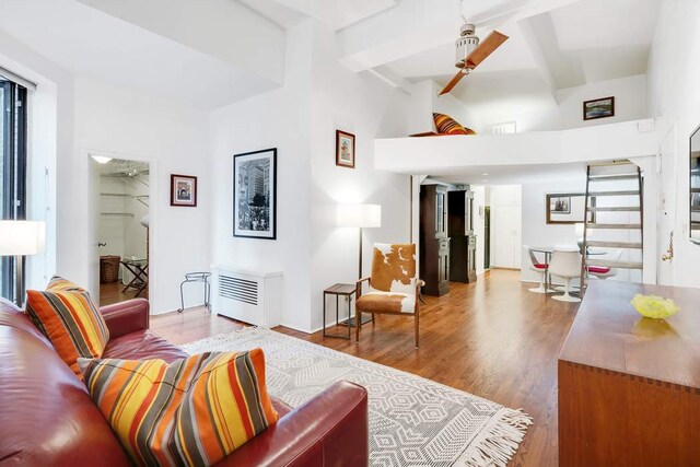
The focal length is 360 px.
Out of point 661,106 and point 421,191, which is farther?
point 421,191

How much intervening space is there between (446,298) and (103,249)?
6343 mm

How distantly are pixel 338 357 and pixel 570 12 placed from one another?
4356 mm

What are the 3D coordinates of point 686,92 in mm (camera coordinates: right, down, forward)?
(2352, -987, 2494)

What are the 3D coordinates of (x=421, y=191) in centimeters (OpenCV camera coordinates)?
(118, -69, 590)

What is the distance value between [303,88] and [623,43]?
414cm

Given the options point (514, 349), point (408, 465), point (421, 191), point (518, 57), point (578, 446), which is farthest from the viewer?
point (421, 191)

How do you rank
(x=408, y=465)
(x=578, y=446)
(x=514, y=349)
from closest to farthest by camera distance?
(x=578, y=446), (x=408, y=465), (x=514, y=349)

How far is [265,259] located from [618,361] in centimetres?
370

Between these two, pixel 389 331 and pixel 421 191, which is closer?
pixel 389 331

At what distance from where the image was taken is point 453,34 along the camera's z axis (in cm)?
333

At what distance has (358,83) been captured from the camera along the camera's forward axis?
4.47 meters

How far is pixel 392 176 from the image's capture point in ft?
16.8

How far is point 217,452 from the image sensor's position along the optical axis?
85cm

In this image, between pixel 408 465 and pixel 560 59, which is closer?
pixel 408 465

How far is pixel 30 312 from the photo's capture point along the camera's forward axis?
1683 mm

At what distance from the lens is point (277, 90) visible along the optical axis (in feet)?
13.5

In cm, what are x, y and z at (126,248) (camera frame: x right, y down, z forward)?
(-442, 30, 705)

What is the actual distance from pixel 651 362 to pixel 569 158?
12.7 feet

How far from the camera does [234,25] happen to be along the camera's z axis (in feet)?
11.3

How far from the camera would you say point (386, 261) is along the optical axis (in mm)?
4035

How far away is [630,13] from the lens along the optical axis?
3.89m

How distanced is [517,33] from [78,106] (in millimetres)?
4686
